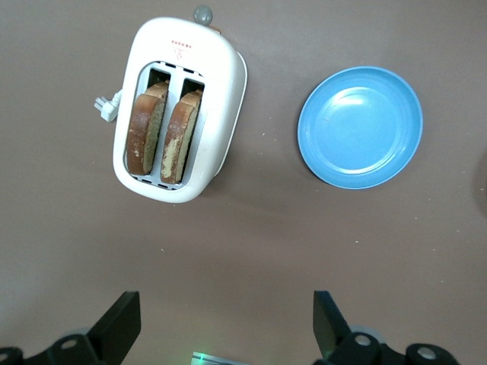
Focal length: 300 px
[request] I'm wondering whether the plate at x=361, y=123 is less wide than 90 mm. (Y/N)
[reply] N.
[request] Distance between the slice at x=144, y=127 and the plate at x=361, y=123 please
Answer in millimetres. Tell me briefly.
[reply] About 351 mm, straight-line.
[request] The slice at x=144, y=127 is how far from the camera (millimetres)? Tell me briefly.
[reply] Looks like 313 mm.
